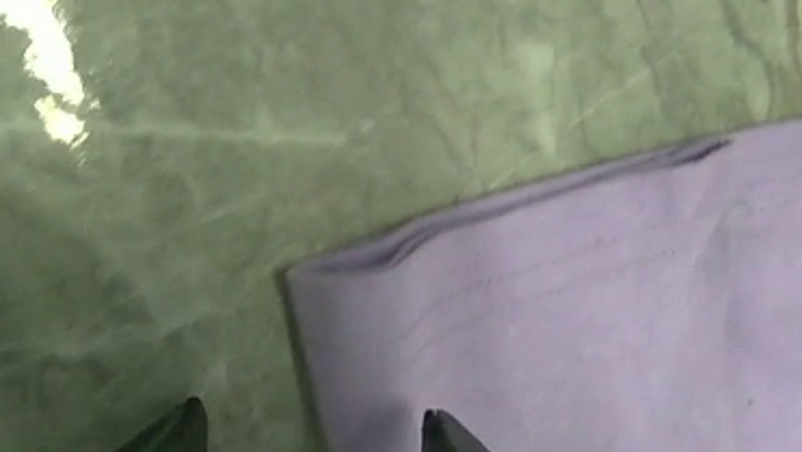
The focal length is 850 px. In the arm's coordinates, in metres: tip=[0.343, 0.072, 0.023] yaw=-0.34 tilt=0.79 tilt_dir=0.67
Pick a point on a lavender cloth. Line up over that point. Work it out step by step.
Lavender cloth: pixel (751, 347)
Going straight down, the gripper lands at: (282, 406)
Gap right in the image: about 0.126 m
Gap up in the image: about -0.001 m
Image right, in the arm's axes = (cos(yaw), sin(yaw)) = (cos(-0.34), sin(-0.34)) = (0.943, -0.333)
Image up, in the arm's axes = (-sin(yaw), cos(yaw)) = (0.333, 0.943)
Move = gap right * image right + gap up * image up = 0.126 * (0.943, -0.333) + (-0.001) * (0.333, 0.943) = (0.118, -0.043) m
Target = tip + move = (0.343, 0.072) + (0.118, -0.043) = (0.461, 0.029) m
Length of the move = sqrt(0.118^2 + (-0.043)^2) = 0.126 m
Lined up before the move (within 0.02 m)? 0.126 >= 0.02, so no
